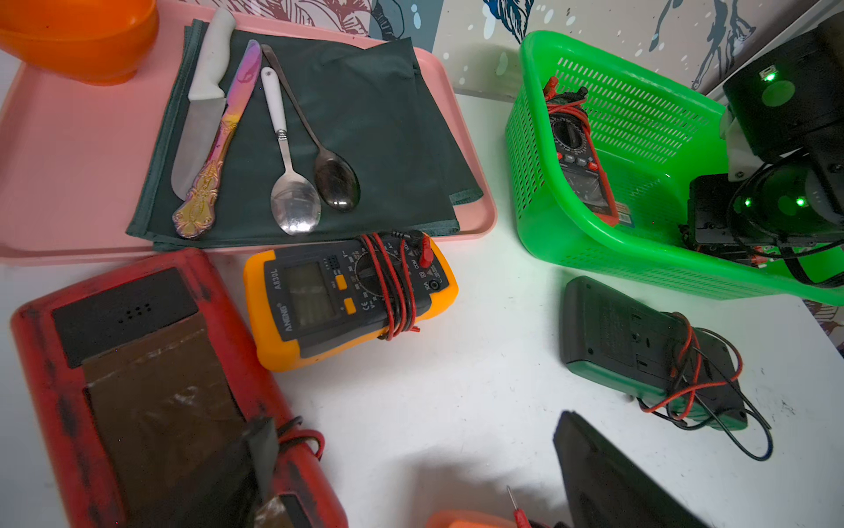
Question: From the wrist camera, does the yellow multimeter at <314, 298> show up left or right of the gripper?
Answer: Left, no doubt.

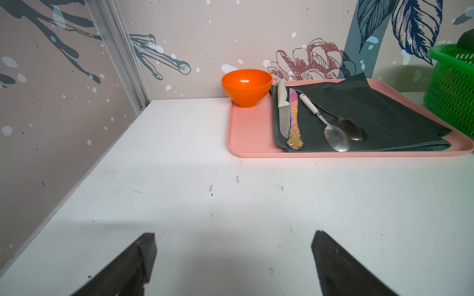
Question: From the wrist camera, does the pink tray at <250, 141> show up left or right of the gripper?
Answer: Right, no doubt.

